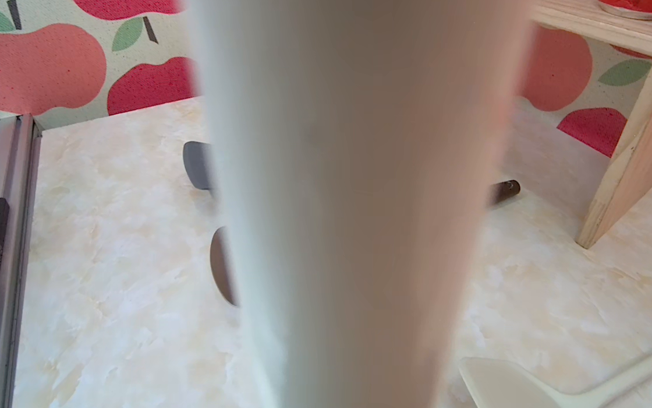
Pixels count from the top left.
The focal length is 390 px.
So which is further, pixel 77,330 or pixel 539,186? pixel 539,186
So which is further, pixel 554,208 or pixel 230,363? pixel 554,208
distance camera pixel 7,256 42.0 centimetres, roughly.
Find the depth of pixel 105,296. Around 38.8 centimetres.
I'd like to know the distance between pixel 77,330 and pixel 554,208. Best guess: 51.3 centimetres.
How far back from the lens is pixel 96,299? The camera is 38.7 centimetres from pixel 96,299.
